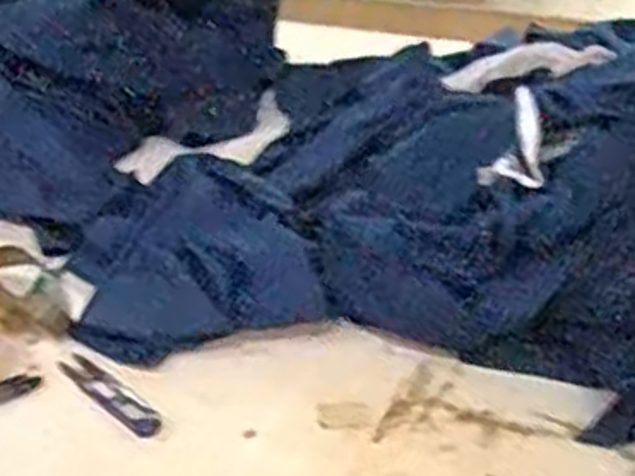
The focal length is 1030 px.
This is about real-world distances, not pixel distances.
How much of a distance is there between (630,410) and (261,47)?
60.5cm

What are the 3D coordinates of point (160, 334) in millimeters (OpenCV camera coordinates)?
(-110, 67, 711)

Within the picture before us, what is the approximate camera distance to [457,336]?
2.326ft

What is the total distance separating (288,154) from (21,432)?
0.39 m

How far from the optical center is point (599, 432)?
2.056ft

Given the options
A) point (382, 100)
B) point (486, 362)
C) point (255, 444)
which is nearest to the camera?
point (255, 444)

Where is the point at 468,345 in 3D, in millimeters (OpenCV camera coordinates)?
(102, 73, 705)

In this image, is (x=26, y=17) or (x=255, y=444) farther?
(x=26, y=17)

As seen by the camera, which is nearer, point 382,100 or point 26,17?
point 382,100

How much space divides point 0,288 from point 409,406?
313 mm

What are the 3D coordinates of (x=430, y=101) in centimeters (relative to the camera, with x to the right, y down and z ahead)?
(9.8, -11.8, 90.7)

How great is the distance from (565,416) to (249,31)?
0.61 meters

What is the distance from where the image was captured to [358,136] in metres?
0.91

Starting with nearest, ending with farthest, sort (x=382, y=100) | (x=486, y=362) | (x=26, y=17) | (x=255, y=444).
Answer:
(x=255, y=444)
(x=486, y=362)
(x=382, y=100)
(x=26, y=17)

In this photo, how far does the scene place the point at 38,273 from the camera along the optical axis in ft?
2.57

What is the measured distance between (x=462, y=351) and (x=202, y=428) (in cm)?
18.8

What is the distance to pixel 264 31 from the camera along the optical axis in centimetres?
110.7

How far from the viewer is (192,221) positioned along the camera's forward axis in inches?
31.09

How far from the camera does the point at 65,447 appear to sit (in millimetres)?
613

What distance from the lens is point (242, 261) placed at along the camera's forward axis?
2.476 ft

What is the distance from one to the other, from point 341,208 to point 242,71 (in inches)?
13.60

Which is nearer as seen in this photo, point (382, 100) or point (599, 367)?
point (599, 367)

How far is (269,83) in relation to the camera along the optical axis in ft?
3.56
